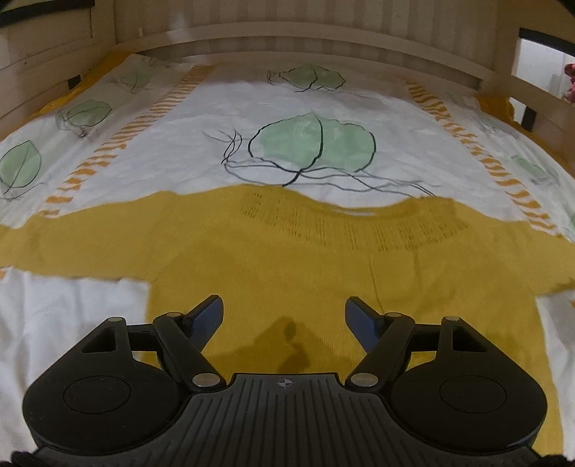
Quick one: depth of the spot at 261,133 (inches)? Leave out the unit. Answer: 18.6
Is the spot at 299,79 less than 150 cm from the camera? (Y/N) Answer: Y
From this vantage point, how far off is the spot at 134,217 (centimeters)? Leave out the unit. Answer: 28.1
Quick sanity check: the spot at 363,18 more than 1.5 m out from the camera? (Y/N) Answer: N
